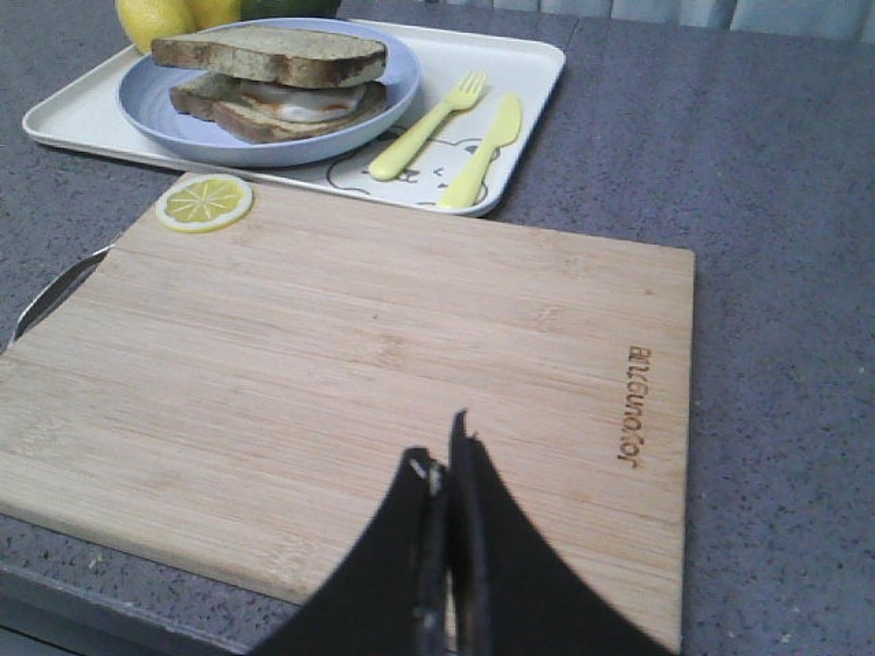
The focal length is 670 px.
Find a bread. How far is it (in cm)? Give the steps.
Location: (295, 58)
Edges: (152, 43), (384, 67)
Size in the image = √((384 − 152)² + (67 − 43)²) = 233 px
Actual size ≈ 16.2 cm
Distance from the camera = focal length × actual size / size in the image = 670 × 16.2 / 233 = 46.6 cm
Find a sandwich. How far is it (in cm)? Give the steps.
Location: (275, 85)
Edges: (181, 84), (380, 84)
Size in the image = 380 − 181 = 199 px
Actual size ≈ 15.3 cm
Distance from the camera = focal length × actual size / size in the image = 670 × 15.3 / 199 = 51.5 cm
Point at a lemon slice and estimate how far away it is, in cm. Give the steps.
Location: (205, 204)
Edges: (156, 211), (253, 195)
Size in the image = √((253 − 156)² + (211 − 195)²) = 98 px
Actual size ≈ 5.9 cm
Distance from the camera = focal length × actual size / size in the image = 670 × 5.9 / 98 = 40.3 cm
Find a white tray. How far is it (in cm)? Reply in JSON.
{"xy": [79, 119], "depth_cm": 54.1}
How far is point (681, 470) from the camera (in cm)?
28.3
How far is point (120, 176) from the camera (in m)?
0.484
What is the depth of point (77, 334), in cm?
34.9
